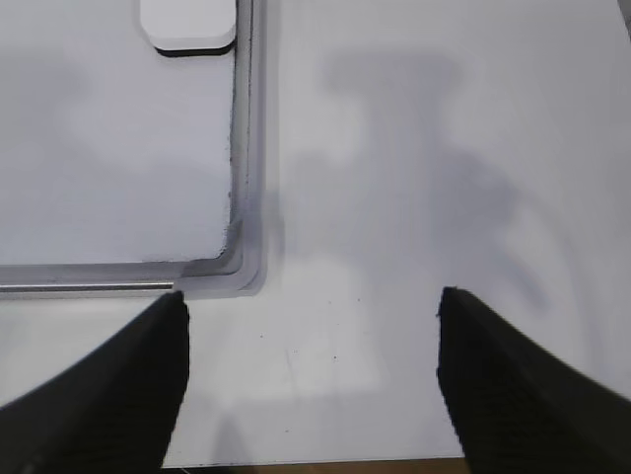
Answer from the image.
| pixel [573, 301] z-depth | 298 millimeters |
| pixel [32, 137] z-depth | 313 millimeters |
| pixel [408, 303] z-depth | 291 millimeters |
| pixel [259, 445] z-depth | 258 millimeters |
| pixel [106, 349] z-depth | 90 millimeters |
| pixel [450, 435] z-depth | 264 millimeters |
